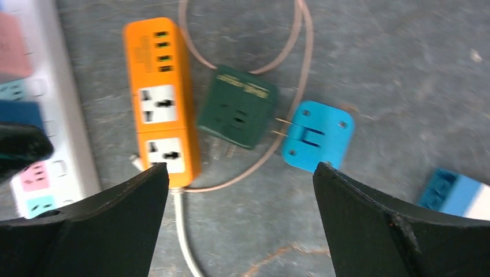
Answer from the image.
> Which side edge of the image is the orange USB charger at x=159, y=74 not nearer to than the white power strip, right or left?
left
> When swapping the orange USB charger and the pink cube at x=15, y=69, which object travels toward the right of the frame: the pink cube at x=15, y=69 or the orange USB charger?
the pink cube
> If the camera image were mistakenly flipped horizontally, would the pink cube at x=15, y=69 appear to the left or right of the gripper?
right
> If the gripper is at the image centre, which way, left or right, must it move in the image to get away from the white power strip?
right
